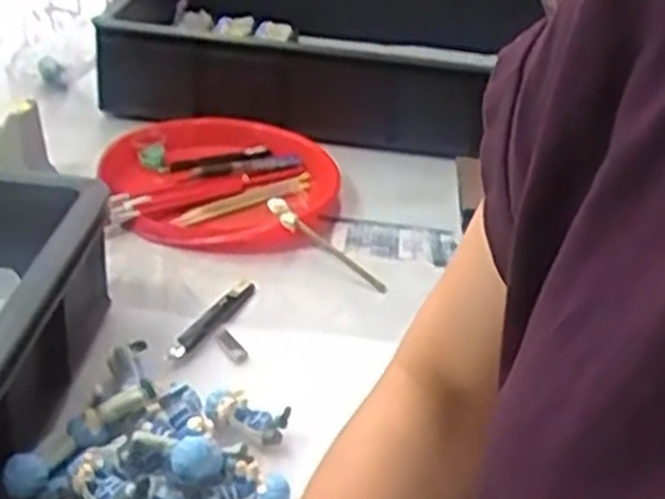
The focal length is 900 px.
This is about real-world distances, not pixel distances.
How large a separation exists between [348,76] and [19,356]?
83.2 cm

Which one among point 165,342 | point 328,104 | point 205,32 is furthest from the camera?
point 205,32

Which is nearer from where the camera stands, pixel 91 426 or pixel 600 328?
pixel 600 328

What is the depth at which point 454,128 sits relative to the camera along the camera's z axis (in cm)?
118.6

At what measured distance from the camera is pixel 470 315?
38.4 cm

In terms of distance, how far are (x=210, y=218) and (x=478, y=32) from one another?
2.352 feet

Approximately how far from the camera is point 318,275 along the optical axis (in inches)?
34.80

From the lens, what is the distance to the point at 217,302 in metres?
0.817

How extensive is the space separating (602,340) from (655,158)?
0.053 m

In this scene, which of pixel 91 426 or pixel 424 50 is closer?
pixel 91 426

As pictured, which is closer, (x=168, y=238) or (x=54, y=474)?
(x=54, y=474)

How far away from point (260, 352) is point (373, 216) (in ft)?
0.938

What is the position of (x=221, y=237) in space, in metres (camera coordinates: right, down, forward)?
(-0.119, -0.013, 0.961)

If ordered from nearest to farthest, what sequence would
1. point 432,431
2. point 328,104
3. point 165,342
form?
point 432,431 → point 165,342 → point 328,104

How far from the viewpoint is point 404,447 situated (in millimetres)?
375

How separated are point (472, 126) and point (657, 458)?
39.44 inches

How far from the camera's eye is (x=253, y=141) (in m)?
1.137

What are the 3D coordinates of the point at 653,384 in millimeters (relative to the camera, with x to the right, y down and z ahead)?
(83, 35, 230)

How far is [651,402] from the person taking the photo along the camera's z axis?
23.0 cm

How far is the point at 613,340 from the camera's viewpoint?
0.244 meters

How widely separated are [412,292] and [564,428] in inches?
25.24

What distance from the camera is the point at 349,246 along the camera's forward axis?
3.100ft

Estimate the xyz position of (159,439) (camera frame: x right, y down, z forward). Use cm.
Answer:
(-11.3, 12.4, 59.1)
